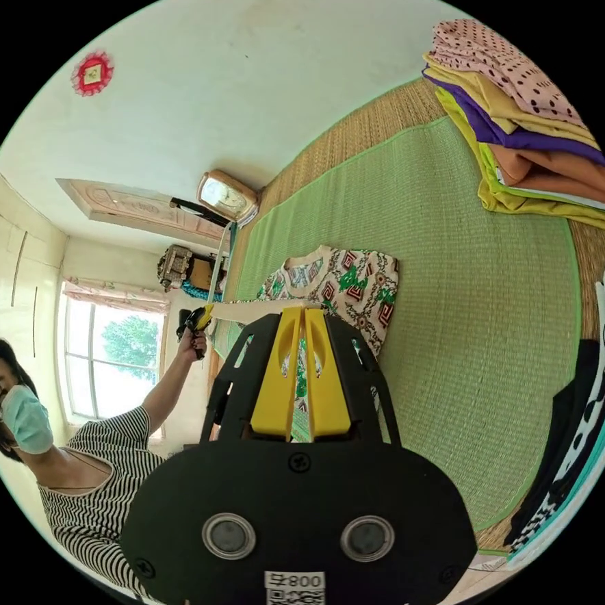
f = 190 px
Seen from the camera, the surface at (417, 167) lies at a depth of 30.3 cm.
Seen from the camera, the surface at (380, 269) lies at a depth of 34.4 cm.
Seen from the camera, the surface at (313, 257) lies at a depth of 53.3 cm.
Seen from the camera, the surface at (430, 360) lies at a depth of 24.1 cm.
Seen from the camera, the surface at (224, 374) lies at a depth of 7.3 cm.
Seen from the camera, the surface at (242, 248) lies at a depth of 116.7 cm.
